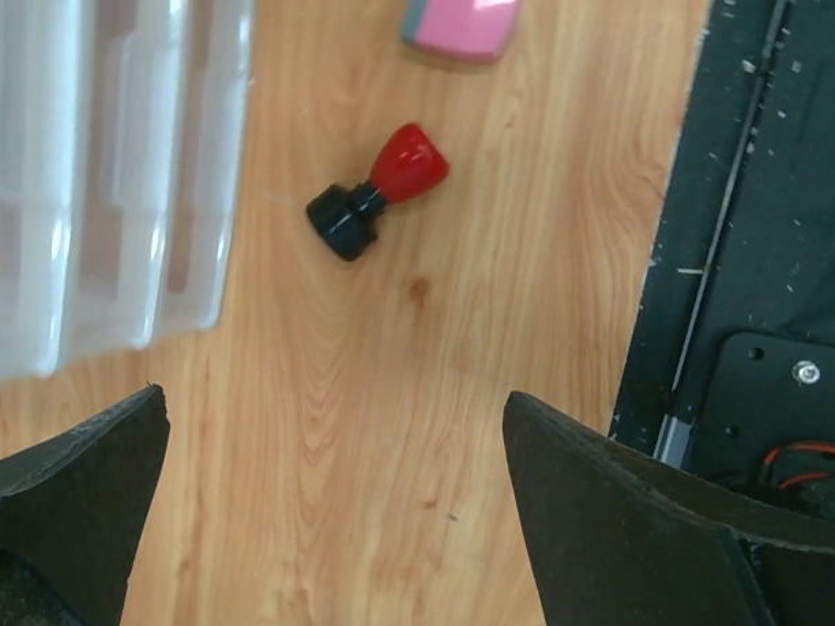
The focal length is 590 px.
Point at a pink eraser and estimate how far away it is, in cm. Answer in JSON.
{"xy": [459, 27], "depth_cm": 29.0}
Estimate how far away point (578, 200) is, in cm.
30.4
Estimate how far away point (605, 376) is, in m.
0.313
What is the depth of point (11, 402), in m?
0.470
